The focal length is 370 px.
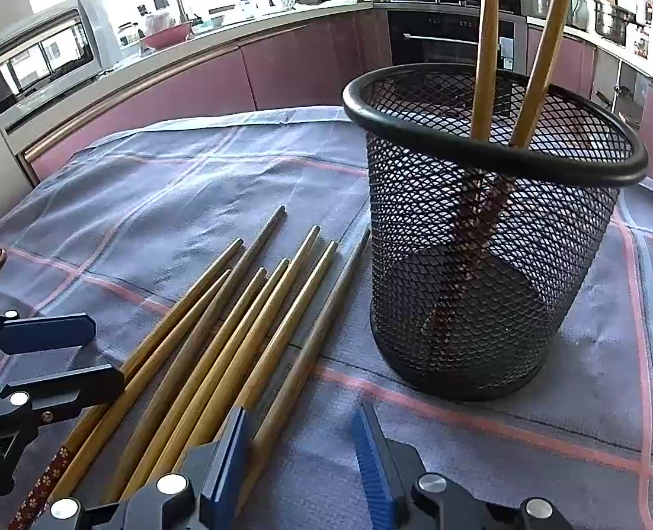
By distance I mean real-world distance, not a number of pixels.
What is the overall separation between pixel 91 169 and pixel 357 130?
0.284m

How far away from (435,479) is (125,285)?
0.192m

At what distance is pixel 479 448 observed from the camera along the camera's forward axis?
0.347ft

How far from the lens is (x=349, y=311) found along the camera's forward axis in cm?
15.9

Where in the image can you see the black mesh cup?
[493, 249]

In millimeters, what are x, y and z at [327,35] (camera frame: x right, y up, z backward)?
(26, 1073, -1446)

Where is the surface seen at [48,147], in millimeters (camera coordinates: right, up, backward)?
(-499, 247, -504)

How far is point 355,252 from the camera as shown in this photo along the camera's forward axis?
184 millimetres

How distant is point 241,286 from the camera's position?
0.178 metres

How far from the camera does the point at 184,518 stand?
0.060 m

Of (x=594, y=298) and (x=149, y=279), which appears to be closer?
(x=594, y=298)

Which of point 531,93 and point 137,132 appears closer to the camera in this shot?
point 531,93

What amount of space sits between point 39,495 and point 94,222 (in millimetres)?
221

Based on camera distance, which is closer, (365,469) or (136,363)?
(365,469)

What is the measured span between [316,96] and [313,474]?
1.576m

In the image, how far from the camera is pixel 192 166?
296 millimetres

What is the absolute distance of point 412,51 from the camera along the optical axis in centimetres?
191.9

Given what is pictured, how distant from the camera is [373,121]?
0.076 m
